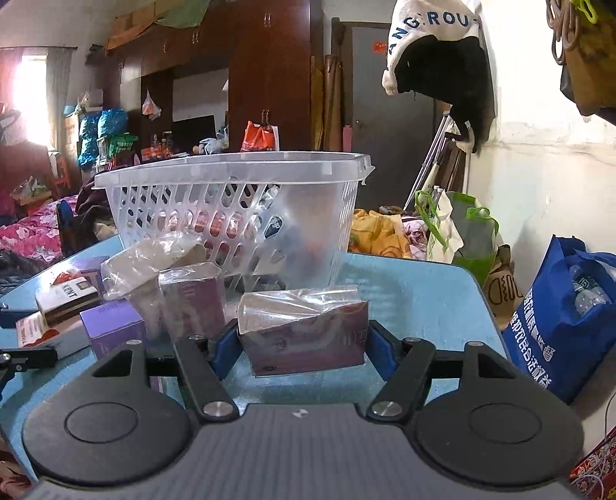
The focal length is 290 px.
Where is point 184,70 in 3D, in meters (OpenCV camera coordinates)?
(-1.321, -2.031, 2.456)

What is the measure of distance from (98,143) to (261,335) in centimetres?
345.9

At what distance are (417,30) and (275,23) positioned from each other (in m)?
1.67

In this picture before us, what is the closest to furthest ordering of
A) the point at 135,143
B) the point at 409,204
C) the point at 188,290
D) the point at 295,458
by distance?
the point at 295,458 → the point at 188,290 → the point at 409,204 → the point at 135,143

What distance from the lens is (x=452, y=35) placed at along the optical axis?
0.88 m

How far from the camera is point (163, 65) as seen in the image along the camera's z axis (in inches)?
89.07

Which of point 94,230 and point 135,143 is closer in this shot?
point 94,230

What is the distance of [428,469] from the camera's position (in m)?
0.04

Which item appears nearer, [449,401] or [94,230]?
[449,401]

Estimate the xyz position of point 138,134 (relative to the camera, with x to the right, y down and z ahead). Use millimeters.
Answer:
(-1910, -1400, 2668)

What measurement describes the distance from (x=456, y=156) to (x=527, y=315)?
1.24m

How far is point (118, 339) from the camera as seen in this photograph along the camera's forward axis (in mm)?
140

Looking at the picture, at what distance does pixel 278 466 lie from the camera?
0.04 meters

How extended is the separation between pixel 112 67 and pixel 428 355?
13.319ft

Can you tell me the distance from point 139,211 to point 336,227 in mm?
184

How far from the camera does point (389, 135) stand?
93.90 inches

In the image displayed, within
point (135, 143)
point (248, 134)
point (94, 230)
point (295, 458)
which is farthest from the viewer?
point (135, 143)

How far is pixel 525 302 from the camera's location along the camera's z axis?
0.46 metres

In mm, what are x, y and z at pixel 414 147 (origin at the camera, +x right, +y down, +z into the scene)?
(1005, -1004, 2373)

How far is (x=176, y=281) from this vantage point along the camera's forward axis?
0.16 metres

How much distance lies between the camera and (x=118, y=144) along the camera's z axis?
2453mm

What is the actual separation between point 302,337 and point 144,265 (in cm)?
13.5

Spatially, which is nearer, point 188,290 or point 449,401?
point 449,401
